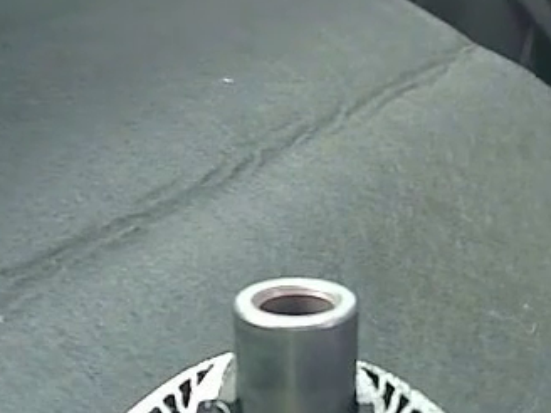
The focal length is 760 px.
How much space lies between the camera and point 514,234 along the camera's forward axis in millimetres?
366

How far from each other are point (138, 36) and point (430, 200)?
18.1 centimetres

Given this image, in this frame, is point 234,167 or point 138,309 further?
point 234,167

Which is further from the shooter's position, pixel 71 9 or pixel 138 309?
pixel 71 9

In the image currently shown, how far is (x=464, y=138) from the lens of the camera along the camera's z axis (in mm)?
414

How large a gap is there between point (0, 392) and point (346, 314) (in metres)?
0.179

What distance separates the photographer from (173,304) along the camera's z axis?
0.968 ft

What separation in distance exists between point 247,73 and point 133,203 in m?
0.120

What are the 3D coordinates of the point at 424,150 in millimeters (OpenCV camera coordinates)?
(78, -29, 399)

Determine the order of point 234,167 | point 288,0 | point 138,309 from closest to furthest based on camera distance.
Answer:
point 138,309, point 234,167, point 288,0

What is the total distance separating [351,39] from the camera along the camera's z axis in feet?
1.523

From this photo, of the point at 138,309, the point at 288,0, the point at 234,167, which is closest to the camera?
the point at 138,309

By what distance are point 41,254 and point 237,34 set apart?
19.6cm

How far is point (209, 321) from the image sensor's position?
293mm

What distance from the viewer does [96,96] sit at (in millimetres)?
378

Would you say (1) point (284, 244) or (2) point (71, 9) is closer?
(1) point (284, 244)

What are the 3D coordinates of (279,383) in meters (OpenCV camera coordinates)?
(0.001, 0.027, 0.115)

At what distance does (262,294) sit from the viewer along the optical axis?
4.81 inches

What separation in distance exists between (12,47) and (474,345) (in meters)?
0.265

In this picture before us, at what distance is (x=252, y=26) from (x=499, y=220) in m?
0.185

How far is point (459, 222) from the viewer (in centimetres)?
36.2

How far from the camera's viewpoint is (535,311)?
13.02 inches

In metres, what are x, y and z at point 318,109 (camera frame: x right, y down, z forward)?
(0.023, -0.051, 0.405)
